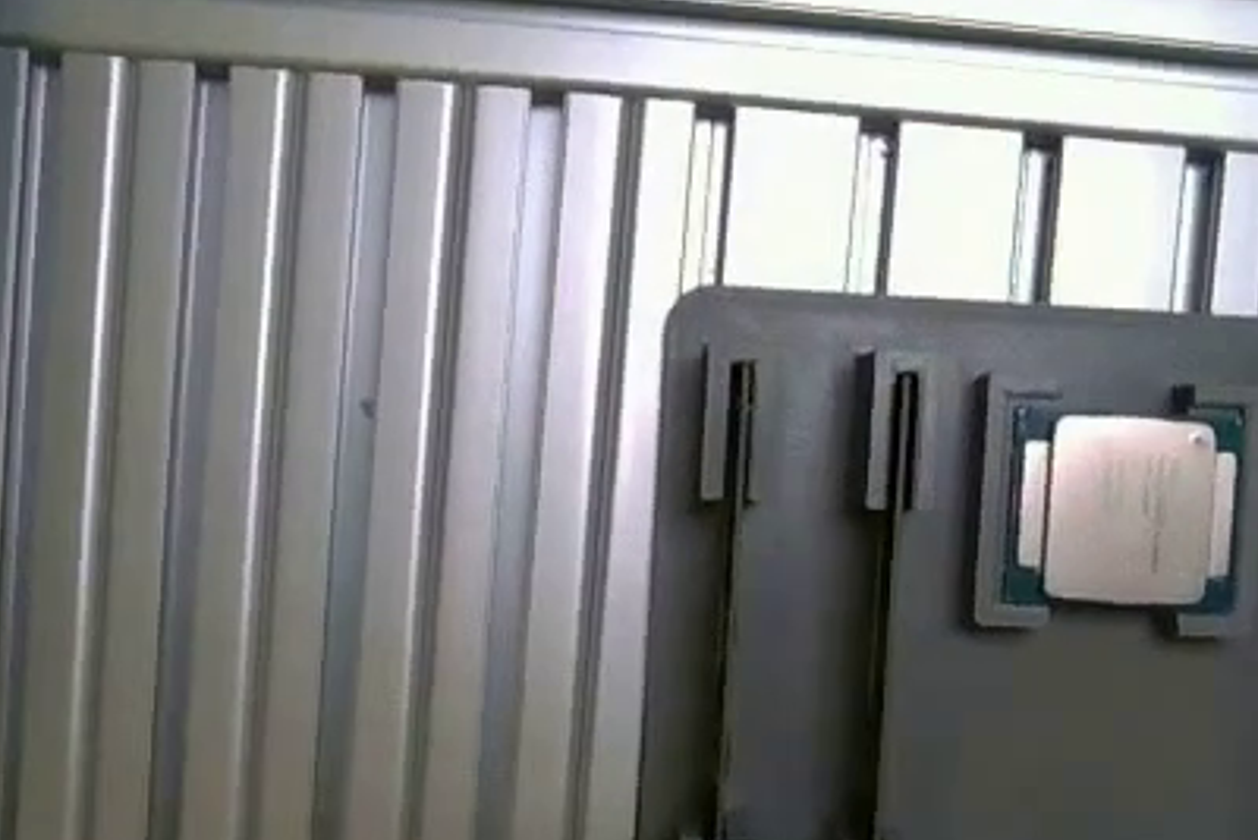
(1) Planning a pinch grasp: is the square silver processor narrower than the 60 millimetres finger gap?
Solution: Yes.
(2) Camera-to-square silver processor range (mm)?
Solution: Close to 279 millimetres.
